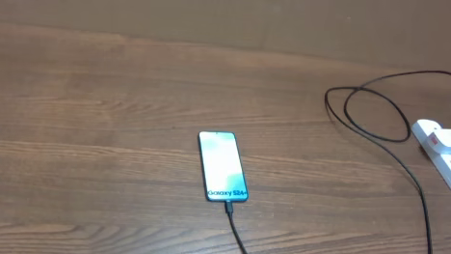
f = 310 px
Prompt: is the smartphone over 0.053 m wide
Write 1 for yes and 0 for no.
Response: 1

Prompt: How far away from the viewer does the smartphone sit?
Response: 0.570 m

